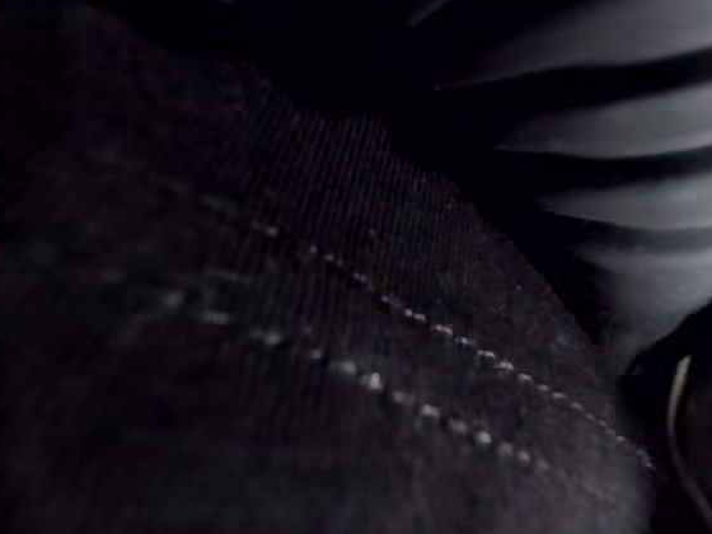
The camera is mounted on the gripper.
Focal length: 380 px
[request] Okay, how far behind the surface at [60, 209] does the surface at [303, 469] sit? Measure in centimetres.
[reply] 2.0 cm.
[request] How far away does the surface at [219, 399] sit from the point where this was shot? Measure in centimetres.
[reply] 5.8 cm.
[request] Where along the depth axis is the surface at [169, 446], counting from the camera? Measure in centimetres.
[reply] 4.7 cm.
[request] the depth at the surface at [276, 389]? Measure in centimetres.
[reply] 6.3 cm.
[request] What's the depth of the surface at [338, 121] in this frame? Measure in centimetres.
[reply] 5.7 cm.
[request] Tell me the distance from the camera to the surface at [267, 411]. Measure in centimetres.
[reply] 5.9 cm.
